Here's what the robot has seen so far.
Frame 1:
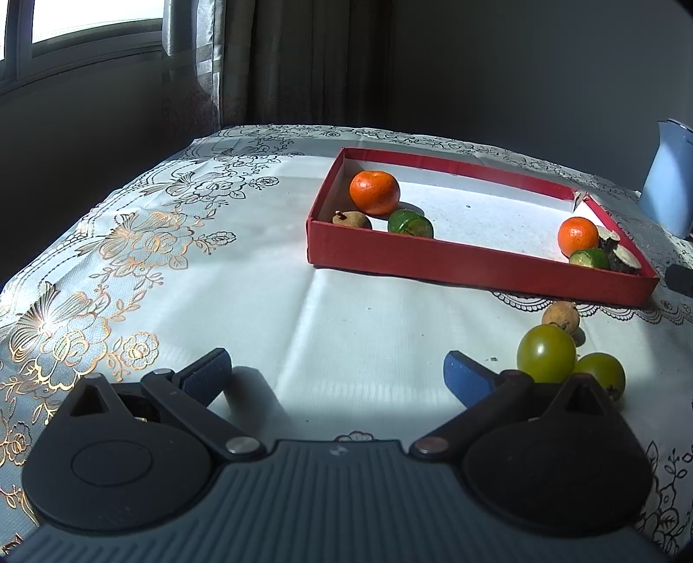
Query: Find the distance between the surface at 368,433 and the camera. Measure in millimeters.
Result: 128
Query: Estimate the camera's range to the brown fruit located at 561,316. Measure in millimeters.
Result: 162
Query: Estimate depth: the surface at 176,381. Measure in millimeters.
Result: 95
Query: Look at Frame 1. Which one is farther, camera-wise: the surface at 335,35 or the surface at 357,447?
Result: surface at 335,35
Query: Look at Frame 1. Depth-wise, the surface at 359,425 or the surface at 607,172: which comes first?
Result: surface at 359,425
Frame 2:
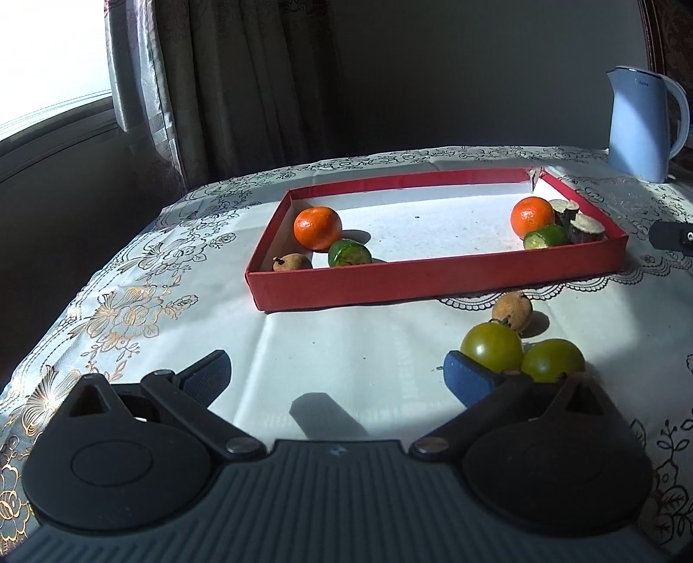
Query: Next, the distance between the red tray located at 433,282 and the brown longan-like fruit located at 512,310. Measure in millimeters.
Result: 60
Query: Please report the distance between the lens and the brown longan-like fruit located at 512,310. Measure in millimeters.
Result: 168
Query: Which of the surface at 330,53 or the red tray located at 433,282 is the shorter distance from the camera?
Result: red tray located at 433,282
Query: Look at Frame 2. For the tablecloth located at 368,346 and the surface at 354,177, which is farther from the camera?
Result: surface at 354,177
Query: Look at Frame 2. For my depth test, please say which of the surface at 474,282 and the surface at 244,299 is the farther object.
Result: surface at 244,299
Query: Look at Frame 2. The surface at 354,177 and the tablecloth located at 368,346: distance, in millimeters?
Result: 359
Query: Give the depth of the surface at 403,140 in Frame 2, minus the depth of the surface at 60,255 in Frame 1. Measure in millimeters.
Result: 1031
